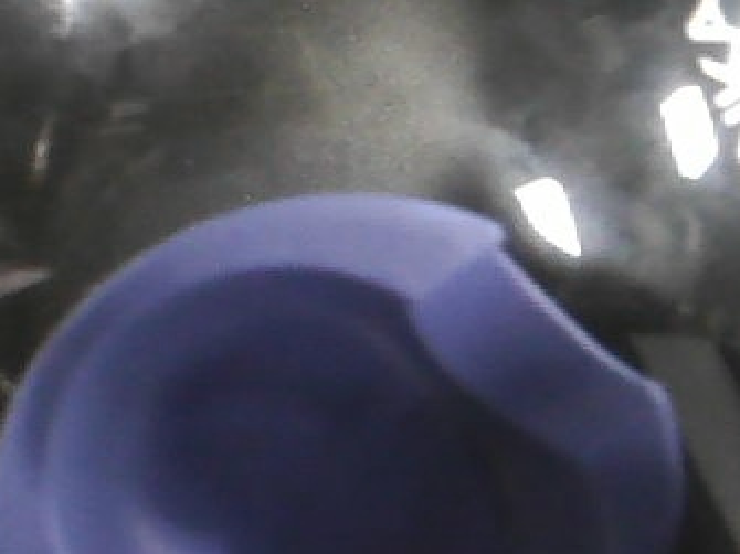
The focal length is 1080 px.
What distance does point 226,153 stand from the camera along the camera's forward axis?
189 mm

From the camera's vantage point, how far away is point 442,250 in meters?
0.091

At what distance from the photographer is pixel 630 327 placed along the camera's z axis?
0.178 m

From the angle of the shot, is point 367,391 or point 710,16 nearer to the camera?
point 367,391

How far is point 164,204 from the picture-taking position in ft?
0.624

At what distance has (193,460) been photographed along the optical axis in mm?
97

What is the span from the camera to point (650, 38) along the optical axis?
174mm

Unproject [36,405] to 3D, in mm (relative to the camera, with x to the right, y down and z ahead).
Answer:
(-28, 11, 89)

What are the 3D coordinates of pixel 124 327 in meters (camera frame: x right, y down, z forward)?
(-0.020, 0.004, 0.089)

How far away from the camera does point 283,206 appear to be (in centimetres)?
9.1

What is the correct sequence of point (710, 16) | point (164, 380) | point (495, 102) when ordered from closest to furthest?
point (164, 380), point (710, 16), point (495, 102)

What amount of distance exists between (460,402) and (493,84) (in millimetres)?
102

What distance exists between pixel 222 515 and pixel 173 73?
10.4cm

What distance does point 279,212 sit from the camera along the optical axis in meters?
0.090

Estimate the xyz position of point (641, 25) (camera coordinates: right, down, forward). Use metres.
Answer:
(0.043, -0.040, 0.175)

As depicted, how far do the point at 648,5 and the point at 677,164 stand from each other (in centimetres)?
2.5

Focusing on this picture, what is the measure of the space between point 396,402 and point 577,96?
9.9 centimetres

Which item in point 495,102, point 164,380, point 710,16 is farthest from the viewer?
point 495,102

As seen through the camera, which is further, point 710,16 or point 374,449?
point 710,16

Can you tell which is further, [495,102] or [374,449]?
[495,102]

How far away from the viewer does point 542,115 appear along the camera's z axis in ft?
0.609

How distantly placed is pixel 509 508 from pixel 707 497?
1.9 cm

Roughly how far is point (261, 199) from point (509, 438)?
10.3 cm
